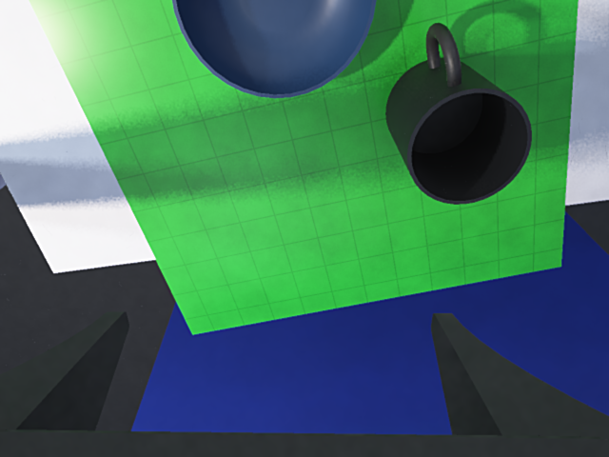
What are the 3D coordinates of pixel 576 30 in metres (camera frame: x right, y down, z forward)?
(0.223, -0.162, 0.382)

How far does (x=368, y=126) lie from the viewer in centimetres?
42.3

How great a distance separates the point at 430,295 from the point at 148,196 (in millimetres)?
519

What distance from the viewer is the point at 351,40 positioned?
35.8 cm

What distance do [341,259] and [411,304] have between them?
0.33m

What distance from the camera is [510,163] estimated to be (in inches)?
13.76

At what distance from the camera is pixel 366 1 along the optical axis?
0.34 metres

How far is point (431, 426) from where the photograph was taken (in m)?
0.59

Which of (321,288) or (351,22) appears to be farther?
(321,288)

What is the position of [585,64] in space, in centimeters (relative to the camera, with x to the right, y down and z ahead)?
(24.0, -14.0, 39.7)

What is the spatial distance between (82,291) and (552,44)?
1.70m

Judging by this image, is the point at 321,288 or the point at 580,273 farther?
the point at 580,273

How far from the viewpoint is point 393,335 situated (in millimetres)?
729

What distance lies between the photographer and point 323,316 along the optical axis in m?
0.79

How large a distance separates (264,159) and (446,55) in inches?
7.50

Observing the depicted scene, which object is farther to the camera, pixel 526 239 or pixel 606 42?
pixel 526 239

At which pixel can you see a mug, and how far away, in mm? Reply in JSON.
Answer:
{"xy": [460, 130], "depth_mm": 422}

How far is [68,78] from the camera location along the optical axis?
0.40 m
